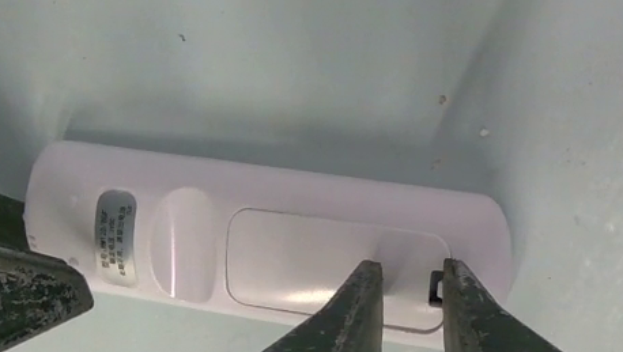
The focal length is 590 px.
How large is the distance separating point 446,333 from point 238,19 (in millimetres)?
103

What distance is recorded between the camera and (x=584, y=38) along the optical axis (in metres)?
0.141

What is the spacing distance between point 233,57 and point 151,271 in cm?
6.4

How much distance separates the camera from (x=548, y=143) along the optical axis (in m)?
0.149

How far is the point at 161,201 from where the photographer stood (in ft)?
0.550

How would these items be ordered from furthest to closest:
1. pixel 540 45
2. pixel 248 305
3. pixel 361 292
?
pixel 248 305
pixel 540 45
pixel 361 292

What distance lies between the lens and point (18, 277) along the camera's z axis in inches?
5.97

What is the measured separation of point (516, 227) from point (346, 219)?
1.89 inches

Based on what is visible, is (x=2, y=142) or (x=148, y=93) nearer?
(x=148, y=93)

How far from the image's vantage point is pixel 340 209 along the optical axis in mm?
155

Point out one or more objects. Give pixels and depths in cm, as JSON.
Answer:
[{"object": "battery cover", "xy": [297, 265], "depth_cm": 15.7}]

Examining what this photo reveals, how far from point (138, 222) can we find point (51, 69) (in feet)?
0.195

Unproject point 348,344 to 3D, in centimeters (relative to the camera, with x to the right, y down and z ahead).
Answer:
(0.6, 2.6, 8.9)

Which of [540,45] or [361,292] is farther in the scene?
[540,45]

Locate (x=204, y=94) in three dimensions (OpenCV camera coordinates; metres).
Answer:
(-0.030, -0.023, 0.179)

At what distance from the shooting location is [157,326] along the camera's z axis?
0.664ft

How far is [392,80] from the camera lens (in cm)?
16.0

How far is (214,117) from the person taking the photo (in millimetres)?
180
